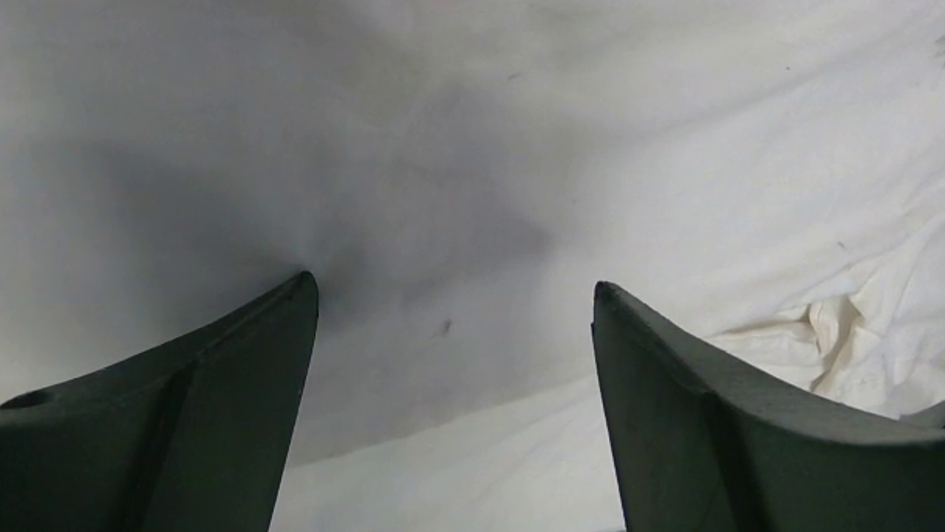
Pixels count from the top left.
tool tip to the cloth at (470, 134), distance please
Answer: About 4 centimeters.
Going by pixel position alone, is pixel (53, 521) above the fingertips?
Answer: No.
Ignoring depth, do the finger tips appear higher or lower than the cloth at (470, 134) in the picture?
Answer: Lower.
